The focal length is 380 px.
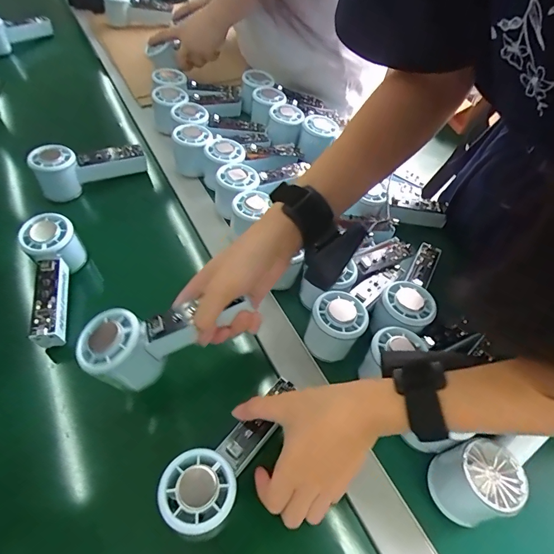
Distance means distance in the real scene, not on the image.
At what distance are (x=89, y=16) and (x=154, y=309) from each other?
2.469 feet

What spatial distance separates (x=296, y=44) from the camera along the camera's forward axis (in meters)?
0.644

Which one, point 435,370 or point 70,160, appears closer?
point 435,370

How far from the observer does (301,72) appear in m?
0.669

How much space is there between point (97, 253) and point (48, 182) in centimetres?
24.2

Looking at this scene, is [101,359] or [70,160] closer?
[101,359]

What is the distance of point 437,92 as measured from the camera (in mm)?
348

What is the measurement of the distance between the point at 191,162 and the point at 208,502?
1.463 ft

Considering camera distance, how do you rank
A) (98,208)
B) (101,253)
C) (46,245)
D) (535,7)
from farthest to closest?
(101,253) > (98,208) > (46,245) > (535,7)

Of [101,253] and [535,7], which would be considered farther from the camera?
[101,253]

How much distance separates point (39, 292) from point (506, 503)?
18.66 inches

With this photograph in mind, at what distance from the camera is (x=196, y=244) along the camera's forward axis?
994mm

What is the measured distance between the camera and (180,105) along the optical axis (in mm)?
605

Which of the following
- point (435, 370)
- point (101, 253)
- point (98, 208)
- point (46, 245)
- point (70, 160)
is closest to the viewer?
point (435, 370)

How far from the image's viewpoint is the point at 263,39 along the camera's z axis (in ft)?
2.215

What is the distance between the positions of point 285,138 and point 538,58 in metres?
0.437

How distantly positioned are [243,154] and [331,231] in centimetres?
26.0

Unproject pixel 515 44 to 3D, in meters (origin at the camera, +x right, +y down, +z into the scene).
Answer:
(0.136, -0.133, 0.216)

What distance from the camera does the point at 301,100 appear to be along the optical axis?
26.36 inches

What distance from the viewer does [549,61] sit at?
204mm

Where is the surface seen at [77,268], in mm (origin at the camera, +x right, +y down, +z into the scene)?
(-246, -11, 466)

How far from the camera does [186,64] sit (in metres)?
0.720

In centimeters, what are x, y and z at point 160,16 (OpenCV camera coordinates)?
(-31.9, -71.3, 103.5)
